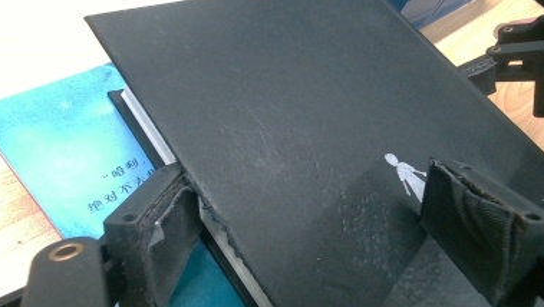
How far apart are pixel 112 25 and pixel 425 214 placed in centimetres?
11.3

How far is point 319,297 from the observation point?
0.074m

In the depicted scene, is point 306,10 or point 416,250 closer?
point 416,250

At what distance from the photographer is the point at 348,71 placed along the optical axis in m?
0.124

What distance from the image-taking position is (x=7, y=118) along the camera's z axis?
0.113 meters

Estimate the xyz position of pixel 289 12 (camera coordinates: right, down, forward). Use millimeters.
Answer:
(8, -62, 137)

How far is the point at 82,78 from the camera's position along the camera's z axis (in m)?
0.129

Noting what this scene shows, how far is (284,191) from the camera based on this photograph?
8.6 cm

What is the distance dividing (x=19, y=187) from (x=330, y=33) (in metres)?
0.153

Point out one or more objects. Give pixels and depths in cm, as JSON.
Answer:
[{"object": "blue book", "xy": [61, 165], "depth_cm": 11.1}]

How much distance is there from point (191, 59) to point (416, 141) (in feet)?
0.274

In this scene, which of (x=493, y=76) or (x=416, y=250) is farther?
(x=493, y=76)

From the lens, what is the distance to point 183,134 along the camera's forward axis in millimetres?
88

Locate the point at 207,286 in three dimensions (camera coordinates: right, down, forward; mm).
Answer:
(-19, 40, 93)

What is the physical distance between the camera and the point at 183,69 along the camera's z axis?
99mm

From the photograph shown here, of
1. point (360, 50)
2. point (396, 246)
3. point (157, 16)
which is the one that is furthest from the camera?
point (360, 50)

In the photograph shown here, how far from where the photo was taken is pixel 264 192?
8.4 centimetres

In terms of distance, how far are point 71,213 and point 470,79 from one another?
0.192 m
